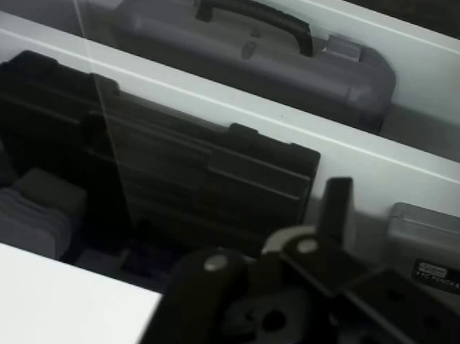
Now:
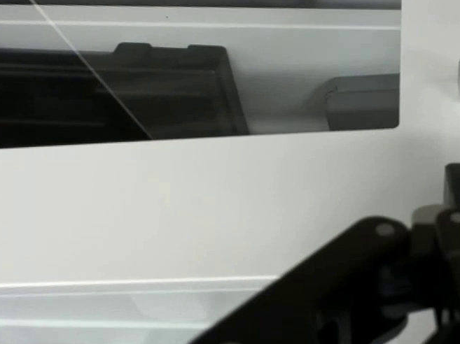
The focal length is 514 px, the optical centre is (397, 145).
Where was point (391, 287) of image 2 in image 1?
on the gripper
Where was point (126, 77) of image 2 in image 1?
[237, 162]
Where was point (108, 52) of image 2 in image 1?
[222, 127]
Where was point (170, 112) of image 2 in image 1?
[260, 200]
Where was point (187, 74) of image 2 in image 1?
[286, 173]
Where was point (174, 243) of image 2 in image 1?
out of view
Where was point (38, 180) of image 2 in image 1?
hidden
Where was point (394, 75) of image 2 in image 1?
[453, 217]
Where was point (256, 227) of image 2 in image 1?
out of view
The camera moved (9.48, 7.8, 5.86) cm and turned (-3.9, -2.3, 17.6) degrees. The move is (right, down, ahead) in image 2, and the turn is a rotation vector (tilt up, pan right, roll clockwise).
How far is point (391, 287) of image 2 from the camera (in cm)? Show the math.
In image 1: it moves with the camera, so can't triangulate
Depth ≈ 11.9 cm
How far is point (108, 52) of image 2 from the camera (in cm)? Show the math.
In image 1: (222, 127)
Lens distortion: small
Corrected for the turn = (222, 127) rotated by (3.9, 2.3, -17.6) degrees = (242, 143)
Disparity in x = 242 - 108 = 134 px
Pixels from centre = 242 - 397 = -155 px
Depth = (focal length · move right - pixels from centre · move ahead) / disparity = (514 · 9.48 - (-155) · 5.86) / 134 = (4872.72 - (-908.3)) / 134 = 5781.02 / 134 = 43.1 cm
